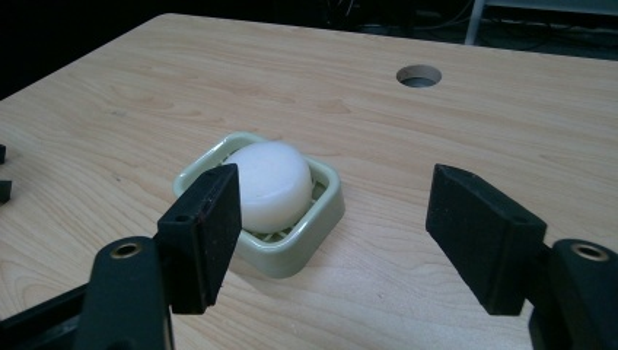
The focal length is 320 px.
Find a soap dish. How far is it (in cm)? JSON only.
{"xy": [277, 251], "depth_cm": 19.9}
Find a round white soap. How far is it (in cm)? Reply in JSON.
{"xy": [273, 166], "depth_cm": 21.5}
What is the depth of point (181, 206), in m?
0.076
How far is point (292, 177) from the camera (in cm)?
21.1
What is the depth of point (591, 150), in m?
0.254
